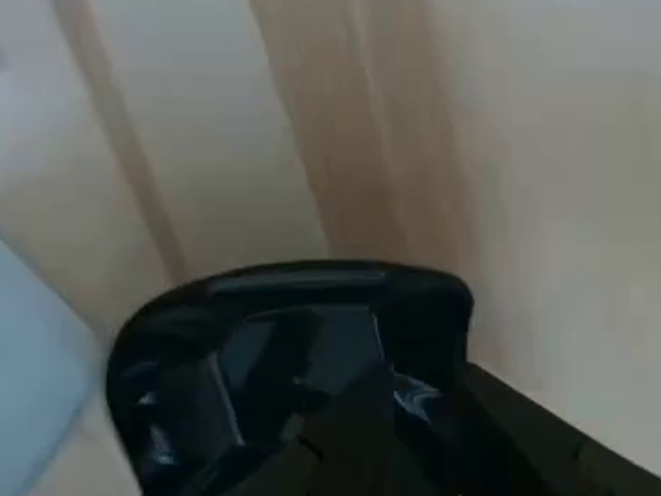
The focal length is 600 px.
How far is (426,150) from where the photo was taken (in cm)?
13.8

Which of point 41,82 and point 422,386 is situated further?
point 41,82

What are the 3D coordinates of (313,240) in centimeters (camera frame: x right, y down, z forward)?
(-0.4, -0.2, 15.2)

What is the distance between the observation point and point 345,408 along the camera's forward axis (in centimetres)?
8.3

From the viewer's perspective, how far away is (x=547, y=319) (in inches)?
5.74

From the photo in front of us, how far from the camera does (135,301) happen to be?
6.71 inches

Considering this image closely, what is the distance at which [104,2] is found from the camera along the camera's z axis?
0.144 meters

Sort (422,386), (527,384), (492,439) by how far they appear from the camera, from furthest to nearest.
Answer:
(527,384), (422,386), (492,439)

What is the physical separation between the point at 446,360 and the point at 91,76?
0.108 meters

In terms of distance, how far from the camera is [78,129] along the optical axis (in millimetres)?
156

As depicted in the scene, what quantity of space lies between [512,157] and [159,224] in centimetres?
9.1

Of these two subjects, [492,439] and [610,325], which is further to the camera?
[610,325]

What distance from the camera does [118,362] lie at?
0.137 meters

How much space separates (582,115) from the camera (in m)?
0.128

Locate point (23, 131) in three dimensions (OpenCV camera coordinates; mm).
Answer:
(-79, -29, 160)

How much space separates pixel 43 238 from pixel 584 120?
0.143 m

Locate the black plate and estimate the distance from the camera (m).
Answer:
(282, 382), 0.132 m
